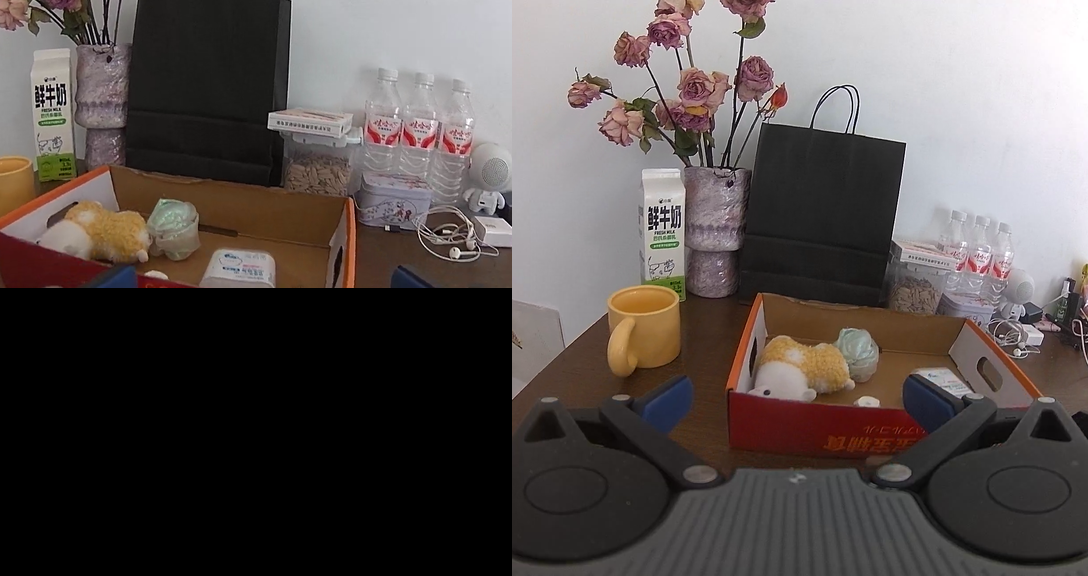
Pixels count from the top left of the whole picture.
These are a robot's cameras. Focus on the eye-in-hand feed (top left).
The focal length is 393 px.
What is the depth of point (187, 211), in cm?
43.0
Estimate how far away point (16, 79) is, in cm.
80.0
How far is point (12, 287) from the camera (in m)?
0.319
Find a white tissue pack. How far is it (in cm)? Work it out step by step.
Position in the image: (240, 271)
Edge pixels: (206, 268), (275, 277)
Apparent size = √((275 - 206)² + (277 - 268)²) = 70 px
Physical size ≈ 6.1 cm
Distance = focal length · physical size / apparent size = 393 · 6.1 / 70 = 34.2 cm
